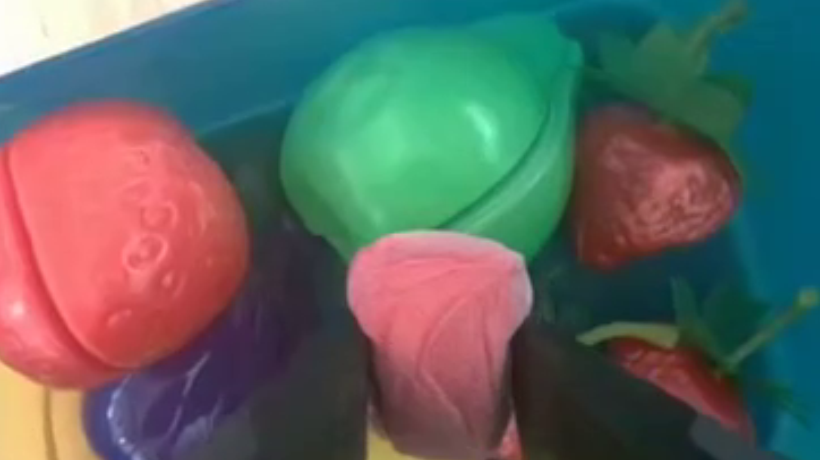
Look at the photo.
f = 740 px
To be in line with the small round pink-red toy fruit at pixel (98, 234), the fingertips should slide 45 mm to the left.
